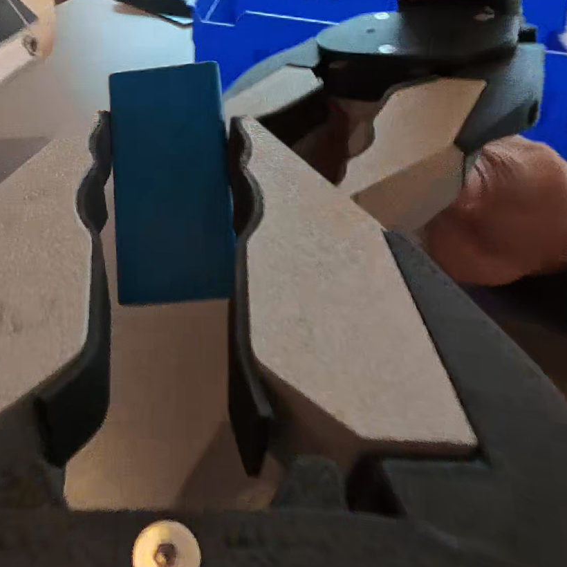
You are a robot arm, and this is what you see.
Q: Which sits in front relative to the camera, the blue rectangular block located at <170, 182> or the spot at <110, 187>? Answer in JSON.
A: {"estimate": "blue rectangular block located at <170, 182>"}
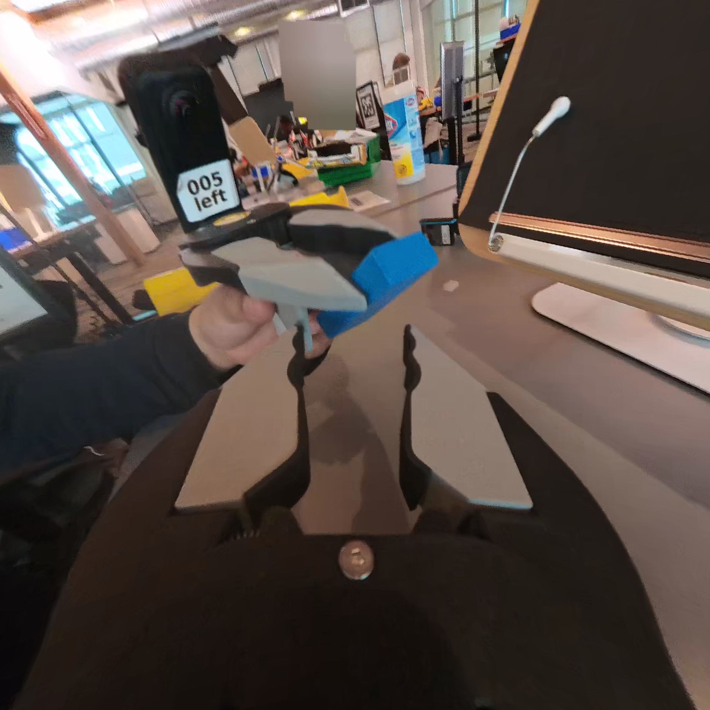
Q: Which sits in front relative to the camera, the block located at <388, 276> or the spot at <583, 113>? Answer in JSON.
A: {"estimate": "block located at <388, 276>"}
